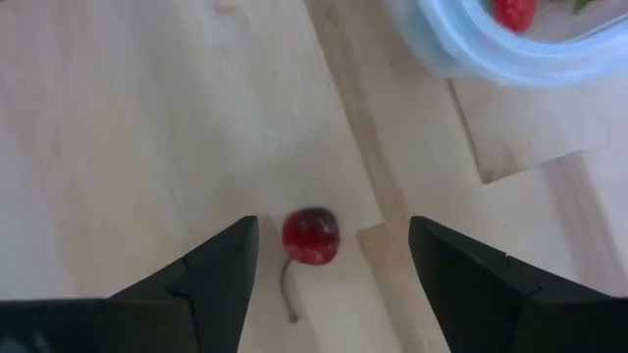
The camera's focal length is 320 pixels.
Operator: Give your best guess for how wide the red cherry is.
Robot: 2.3 cm.
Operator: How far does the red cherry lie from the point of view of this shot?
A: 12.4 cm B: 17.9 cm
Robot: A: 12.4 cm
